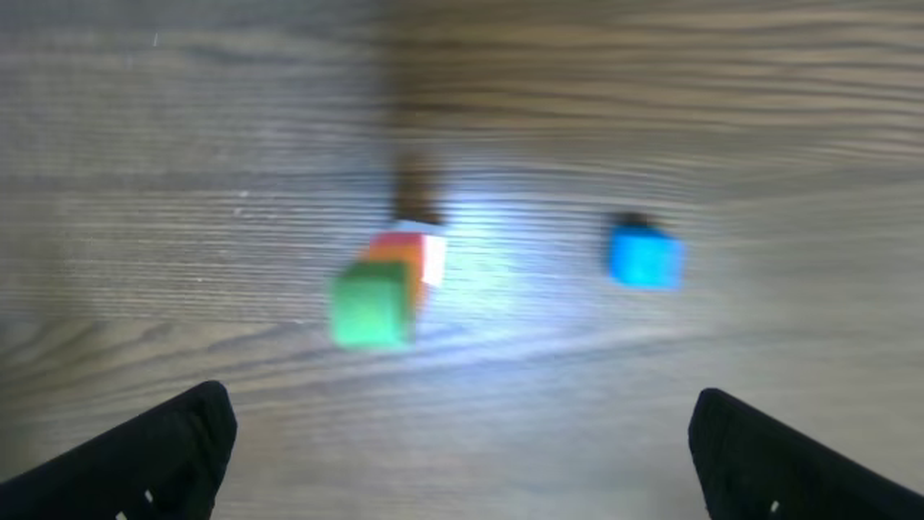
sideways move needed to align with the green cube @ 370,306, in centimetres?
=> left 3.4 centimetres
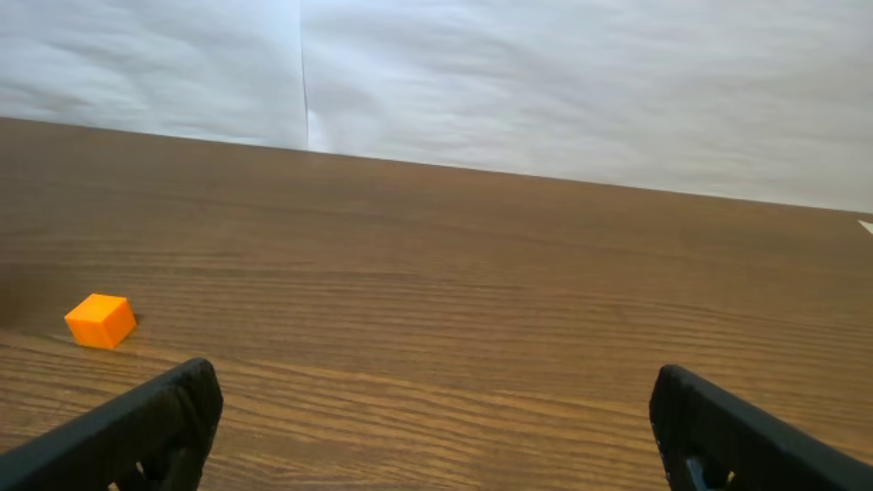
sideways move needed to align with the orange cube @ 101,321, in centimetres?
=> left 23.0 centimetres
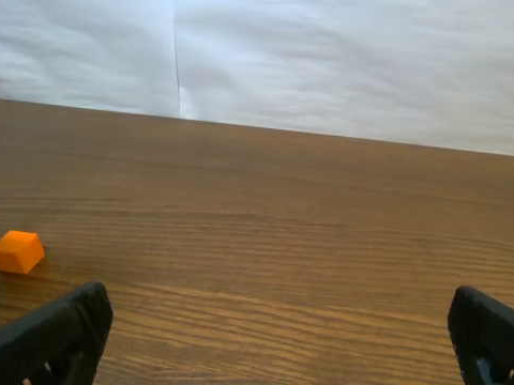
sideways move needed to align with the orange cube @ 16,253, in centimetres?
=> left 23.1 centimetres
